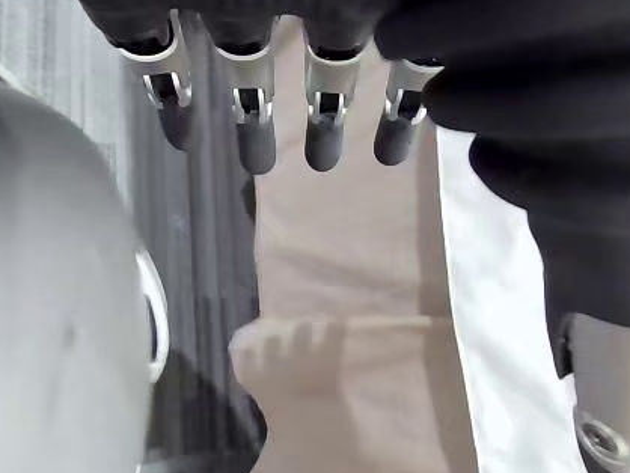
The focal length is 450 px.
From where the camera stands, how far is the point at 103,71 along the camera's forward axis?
616mm

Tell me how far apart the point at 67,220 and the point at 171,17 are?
0.279 feet

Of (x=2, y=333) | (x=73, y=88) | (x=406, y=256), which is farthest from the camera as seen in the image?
(x=73, y=88)

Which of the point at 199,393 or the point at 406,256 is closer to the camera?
the point at 406,256

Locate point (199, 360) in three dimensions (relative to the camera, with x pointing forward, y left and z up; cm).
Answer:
(60.6, 14.8, -16.0)

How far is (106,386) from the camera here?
0.174m

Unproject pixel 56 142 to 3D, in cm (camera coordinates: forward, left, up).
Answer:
(16.4, 8.9, 3.3)

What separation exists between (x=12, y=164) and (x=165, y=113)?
48 mm

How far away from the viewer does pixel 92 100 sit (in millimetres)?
603

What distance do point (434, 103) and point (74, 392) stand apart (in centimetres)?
15.0

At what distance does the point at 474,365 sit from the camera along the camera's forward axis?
0.267m

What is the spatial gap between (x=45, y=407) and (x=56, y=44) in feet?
1.919

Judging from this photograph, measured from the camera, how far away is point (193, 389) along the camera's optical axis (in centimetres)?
59.7

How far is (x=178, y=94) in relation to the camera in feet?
0.459

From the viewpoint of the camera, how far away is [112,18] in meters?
0.095

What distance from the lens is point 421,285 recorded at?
30.2cm

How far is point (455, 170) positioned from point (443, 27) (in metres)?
0.231

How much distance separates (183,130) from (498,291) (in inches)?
7.50

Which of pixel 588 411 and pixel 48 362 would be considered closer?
pixel 588 411

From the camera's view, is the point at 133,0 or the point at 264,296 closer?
the point at 133,0

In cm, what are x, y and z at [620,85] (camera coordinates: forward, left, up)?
(4.8, -3.4, 1.7)

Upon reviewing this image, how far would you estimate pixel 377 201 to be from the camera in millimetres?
342

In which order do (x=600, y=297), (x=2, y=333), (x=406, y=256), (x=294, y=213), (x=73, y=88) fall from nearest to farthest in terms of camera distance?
(x=600, y=297) → (x=2, y=333) → (x=406, y=256) → (x=294, y=213) → (x=73, y=88)
